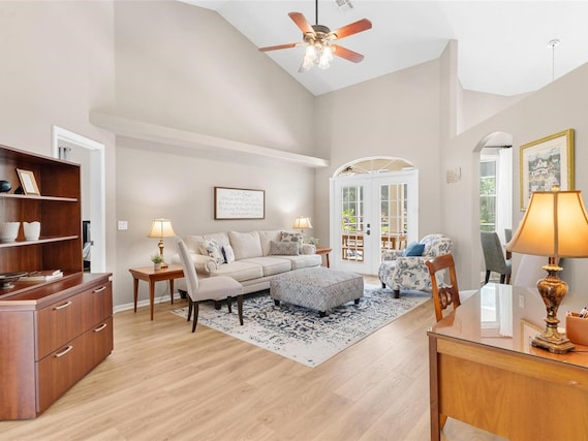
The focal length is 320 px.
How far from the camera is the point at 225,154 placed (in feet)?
18.4

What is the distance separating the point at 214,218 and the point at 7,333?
141 inches

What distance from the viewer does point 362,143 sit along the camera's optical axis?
21.6 feet

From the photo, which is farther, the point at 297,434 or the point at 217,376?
the point at 217,376

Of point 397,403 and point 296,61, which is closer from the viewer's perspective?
point 397,403

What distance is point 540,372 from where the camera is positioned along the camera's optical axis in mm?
1239

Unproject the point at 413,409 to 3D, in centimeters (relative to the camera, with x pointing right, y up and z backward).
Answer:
(78, -123, -211)

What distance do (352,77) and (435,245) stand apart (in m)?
3.72

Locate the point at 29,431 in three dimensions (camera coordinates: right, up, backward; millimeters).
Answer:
(-1566, -1249, -1941)

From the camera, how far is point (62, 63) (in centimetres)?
332

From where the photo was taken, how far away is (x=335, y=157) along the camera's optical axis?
7006 millimetres

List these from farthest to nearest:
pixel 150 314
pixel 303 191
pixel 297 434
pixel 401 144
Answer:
pixel 303 191 > pixel 401 144 > pixel 150 314 > pixel 297 434

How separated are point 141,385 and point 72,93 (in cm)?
304

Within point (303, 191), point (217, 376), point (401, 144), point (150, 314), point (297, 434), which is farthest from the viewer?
point (303, 191)

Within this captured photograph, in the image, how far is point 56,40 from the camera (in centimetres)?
323

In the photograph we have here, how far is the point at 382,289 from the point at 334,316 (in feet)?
5.26

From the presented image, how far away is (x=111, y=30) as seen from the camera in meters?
4.14

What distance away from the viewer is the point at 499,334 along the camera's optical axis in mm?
1452

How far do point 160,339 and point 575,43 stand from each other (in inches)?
234

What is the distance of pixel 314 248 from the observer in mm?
6070

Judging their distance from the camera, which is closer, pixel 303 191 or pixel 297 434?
pixel 297 434

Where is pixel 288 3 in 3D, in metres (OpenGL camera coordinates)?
(-0.08, 3.24, -4.85)

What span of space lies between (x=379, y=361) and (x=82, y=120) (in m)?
3.97
